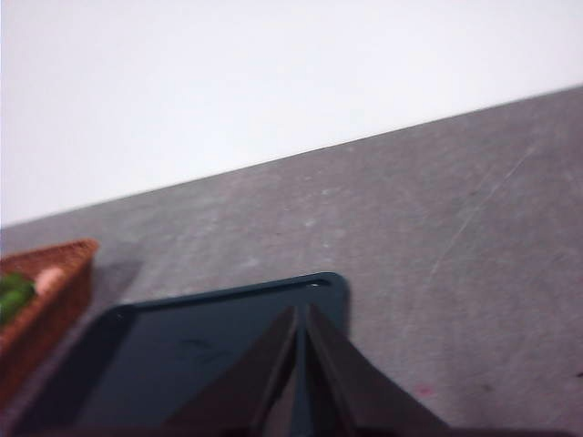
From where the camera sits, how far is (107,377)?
0.35 metres

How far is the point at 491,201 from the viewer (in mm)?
424

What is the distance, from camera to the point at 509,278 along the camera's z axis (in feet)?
1.05

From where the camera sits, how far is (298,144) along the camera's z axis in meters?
0.75

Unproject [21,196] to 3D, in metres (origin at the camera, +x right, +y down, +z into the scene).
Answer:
(-0.576, -0.044, 0.856)

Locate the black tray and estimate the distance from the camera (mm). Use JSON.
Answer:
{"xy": [183, 341], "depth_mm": 361}

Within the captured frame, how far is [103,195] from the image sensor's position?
840mm

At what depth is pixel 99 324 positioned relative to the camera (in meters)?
0.42

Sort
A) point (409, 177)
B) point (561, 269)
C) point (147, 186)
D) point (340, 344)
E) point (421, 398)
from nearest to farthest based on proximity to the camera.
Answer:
point (340, 344) < point (421, 398) < point (561, 269) < point (409, 177) < point (147, 186)

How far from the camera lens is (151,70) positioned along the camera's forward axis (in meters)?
0.71

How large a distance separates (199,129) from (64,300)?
1.387 feet

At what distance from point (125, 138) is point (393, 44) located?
511 millimetres

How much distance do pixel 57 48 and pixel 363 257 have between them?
0.65 m

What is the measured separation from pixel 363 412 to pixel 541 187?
0.43 m

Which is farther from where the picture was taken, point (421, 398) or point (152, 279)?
point (152, 279)

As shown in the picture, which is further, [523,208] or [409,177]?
[409,177]

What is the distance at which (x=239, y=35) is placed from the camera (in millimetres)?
671

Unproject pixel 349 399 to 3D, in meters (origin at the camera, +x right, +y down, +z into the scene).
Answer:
(0.009, 0.032, 0.072)
